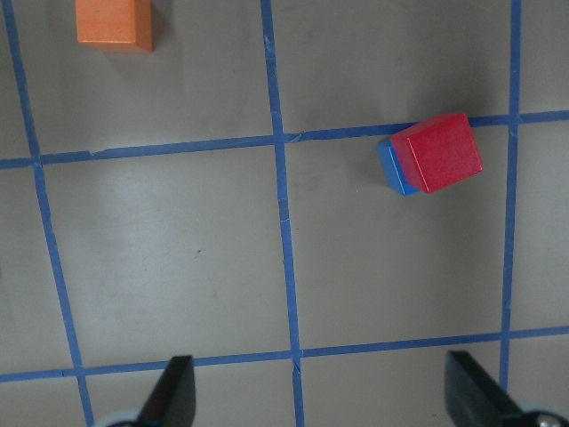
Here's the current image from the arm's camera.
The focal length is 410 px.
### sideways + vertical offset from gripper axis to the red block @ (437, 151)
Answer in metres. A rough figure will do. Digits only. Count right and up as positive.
0.11, 0.09

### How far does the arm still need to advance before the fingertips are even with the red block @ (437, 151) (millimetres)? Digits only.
177

